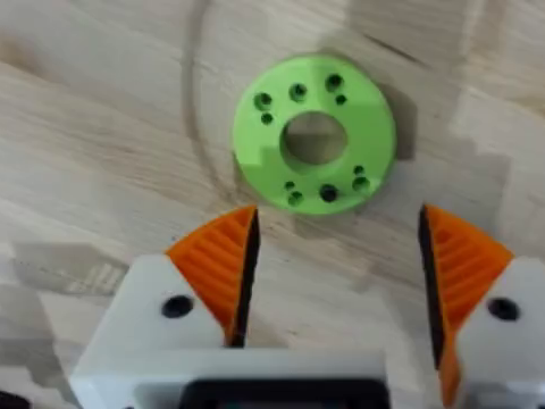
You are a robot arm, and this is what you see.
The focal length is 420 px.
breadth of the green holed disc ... 9 centimeters
